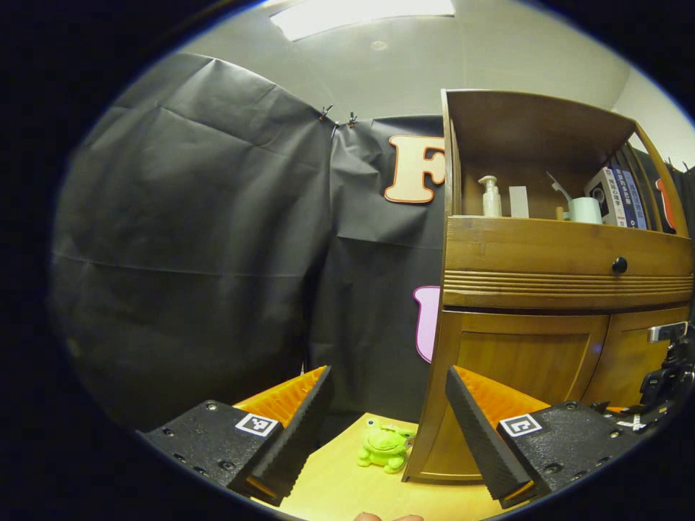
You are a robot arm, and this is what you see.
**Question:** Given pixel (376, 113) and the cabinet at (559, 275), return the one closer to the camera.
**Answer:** the cabinet at (559, 275)

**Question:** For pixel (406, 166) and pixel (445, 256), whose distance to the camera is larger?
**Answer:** pixel (406, 166)

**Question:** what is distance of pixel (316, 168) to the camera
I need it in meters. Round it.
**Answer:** 0.75 meters

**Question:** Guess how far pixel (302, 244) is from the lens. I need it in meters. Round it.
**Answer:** 0.65 meters

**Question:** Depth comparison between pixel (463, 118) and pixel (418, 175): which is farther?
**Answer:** pixel (418, 175)

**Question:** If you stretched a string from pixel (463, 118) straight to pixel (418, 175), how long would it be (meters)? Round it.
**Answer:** 0.32 meters

